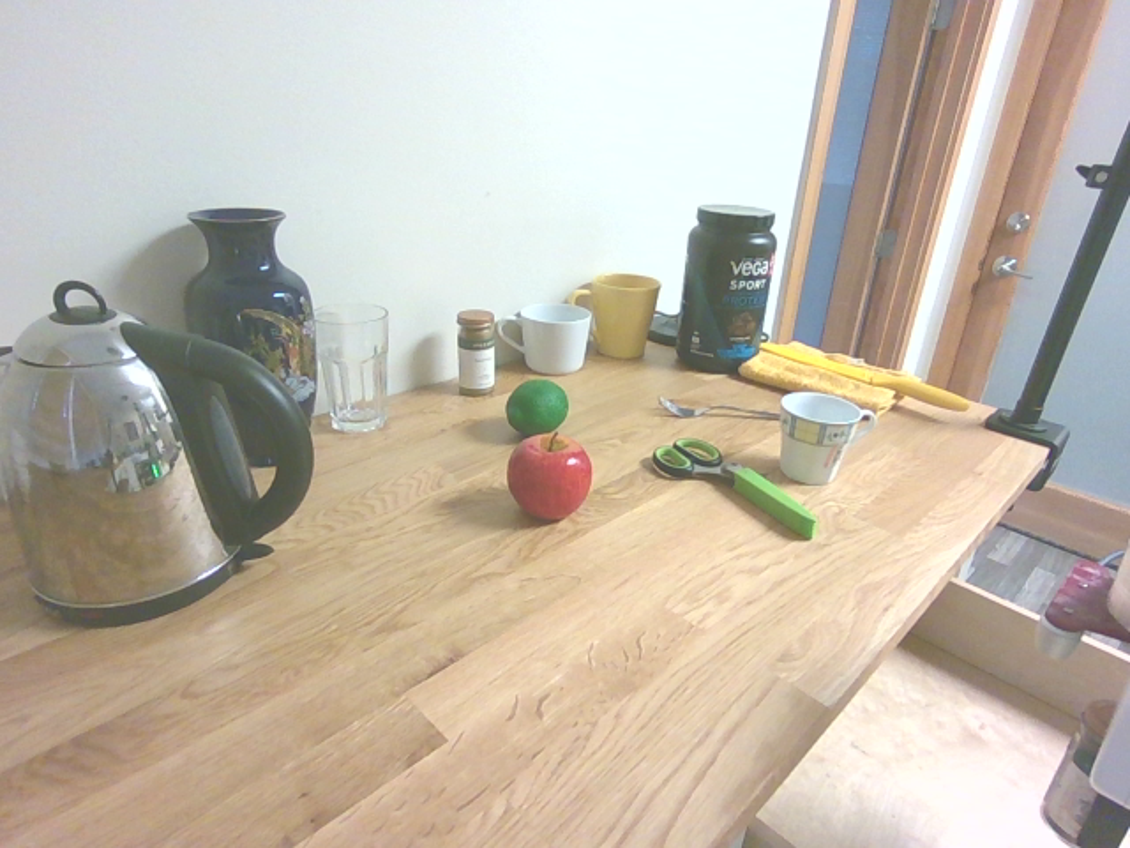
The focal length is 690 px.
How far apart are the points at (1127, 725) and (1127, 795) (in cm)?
4.3
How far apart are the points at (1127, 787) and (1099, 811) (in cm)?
10.5
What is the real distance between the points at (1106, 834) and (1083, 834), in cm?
1.6
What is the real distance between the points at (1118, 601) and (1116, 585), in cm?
1.1
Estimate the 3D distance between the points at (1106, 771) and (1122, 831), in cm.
11.4
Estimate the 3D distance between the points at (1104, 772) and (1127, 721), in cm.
3.6
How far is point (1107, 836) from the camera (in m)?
0.475
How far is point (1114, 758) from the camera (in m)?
0.398
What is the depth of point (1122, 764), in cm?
39.6
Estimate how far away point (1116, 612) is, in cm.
44.6
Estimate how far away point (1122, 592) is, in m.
0.442
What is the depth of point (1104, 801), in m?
0.467
